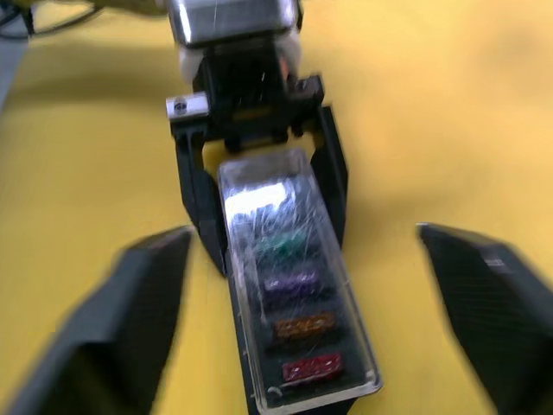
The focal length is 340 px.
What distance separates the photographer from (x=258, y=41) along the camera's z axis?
0.129 metres

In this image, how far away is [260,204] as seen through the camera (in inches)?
5.60

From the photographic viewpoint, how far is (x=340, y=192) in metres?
0.161

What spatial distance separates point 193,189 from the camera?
0.165 meters

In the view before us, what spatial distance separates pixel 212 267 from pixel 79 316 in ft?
0.361

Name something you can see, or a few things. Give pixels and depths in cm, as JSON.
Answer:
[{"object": "small fuses", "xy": [298, 328], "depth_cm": 11.7}]

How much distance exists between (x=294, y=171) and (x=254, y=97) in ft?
0.120

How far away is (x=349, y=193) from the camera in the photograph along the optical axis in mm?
188

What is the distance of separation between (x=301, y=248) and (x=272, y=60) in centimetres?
8.1

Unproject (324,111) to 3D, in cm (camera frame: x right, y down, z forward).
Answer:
(2.5, -4.6, 16.9)

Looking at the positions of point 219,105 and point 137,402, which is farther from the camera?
point 219,105

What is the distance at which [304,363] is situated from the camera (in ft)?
0.365

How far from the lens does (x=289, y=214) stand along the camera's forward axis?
139mm

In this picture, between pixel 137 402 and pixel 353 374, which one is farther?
pixel 353 374

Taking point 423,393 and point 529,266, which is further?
point 423,393

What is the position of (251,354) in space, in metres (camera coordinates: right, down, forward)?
(-0.008, 0.051, 0.115)

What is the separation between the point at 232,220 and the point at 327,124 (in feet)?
0.224

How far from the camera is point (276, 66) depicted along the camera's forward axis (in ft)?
0.480
